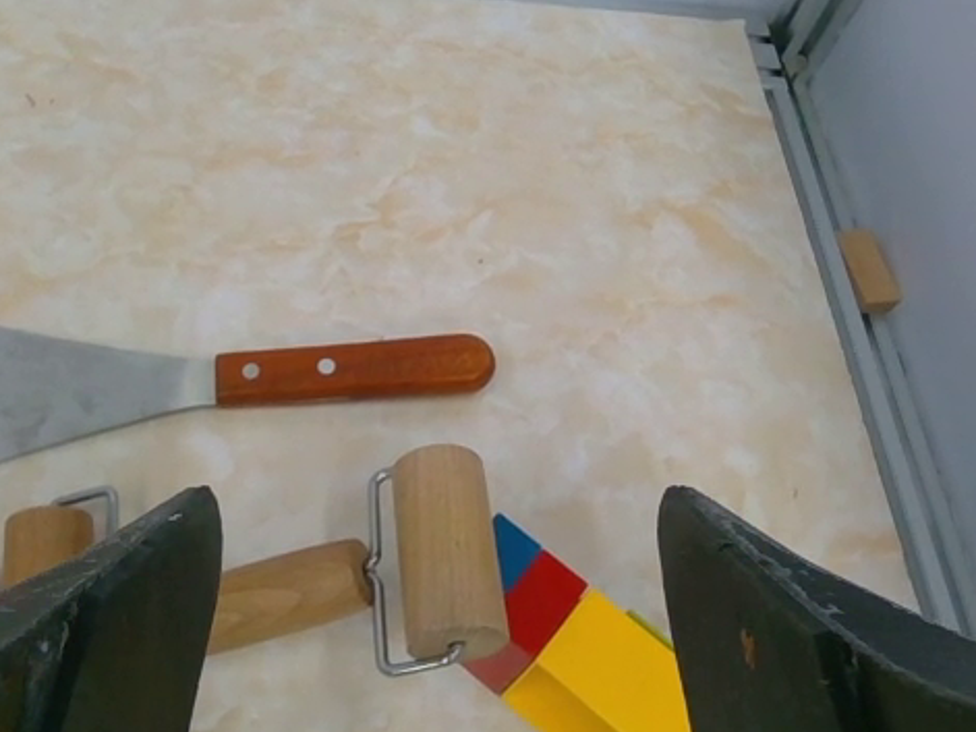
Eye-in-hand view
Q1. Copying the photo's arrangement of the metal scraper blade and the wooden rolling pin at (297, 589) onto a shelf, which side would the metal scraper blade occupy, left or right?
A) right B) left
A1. B

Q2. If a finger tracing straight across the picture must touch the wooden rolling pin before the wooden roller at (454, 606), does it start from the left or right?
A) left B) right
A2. A

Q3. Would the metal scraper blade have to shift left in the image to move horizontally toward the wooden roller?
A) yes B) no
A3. B

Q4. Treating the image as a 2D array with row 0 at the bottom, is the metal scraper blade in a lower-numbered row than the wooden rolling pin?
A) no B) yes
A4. A

